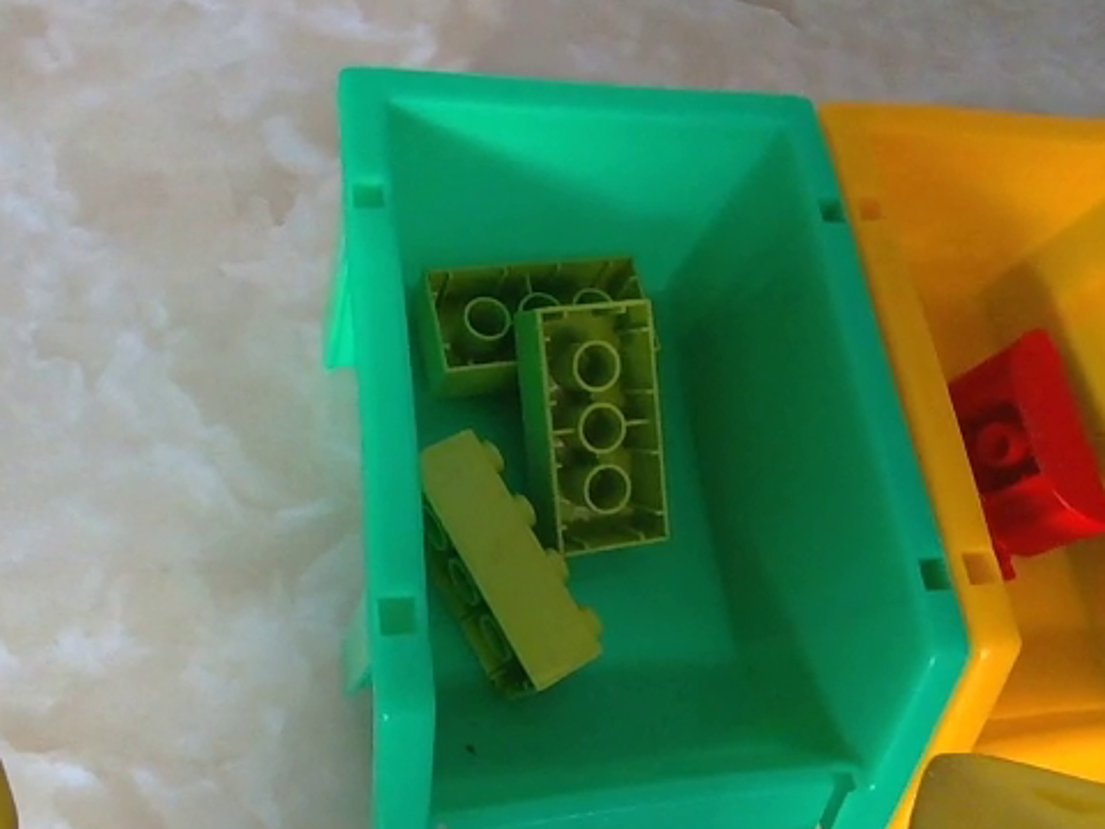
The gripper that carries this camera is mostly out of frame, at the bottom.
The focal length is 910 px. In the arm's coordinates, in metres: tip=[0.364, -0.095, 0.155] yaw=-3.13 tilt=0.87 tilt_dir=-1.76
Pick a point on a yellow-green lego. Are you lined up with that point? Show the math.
Yellow-green lego: pixel (503, 583)
Where the gripper would land, going straight down: (326, 821)
Offset right in the picture ≈ 0.036 m
Offset up in the picture ≈ 0.053 m
Picture right, in the arm's axes = (cos(yaw), sin(yaw)) = (cos(-3.13), sin(-3.13)) = (-1.000, -0.012)
Picture up, in the arm's axes = (-sin(yaw), cos(yaw)) = (0.012, -1.000)
Move = offset right × picture right + offset up × picture up = 0.036 × (-1.000, -0.012) + 0.053 × (0.012, -1.000) = (-0.035, -0.053) m
Goal = tip + move = (0.364, -0.095) + (-0.035, -0.053) = (0.329, -0.148) m
Length of the move = √((-0.035)² + (-0.053)²) = 0.064 m
Lined up (within 0.02 m)? 0.064 ≥ 0.02, so no
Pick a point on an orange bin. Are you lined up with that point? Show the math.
Orange bin: pixel (1004, 226)
Where the gripper would land, going straight down: (326, 821)
Offset right in the picture ≈ 0.194 m
Offset up in the picture ≈ 0.171 m
Picture right, in the arm's axes = (cos(yaw), sin(yaw)) = (cos(-3.13), sin(-3.13)) = (-1.000, -0.012)
Picture up, in the arm's axes = (-sin(yaw), cos(yaw)) = (0.012, -1.000)
Move = offset right × picture right + offset up × picture up = 0.194 × (-1.000, -0.012) + 0.171 × (0.012, -1.000) = (-0.192, -0.173) m
Goal = tip + move = (0.364, -0.095) + (-0.192, -0.173) = (0.172, -0.268) m
Length of the move = √((-0.192)² + (-0.173)²) = 0.258 m
Lined up (within 0.02 m)? 0.258 ≥ 0.02, so no
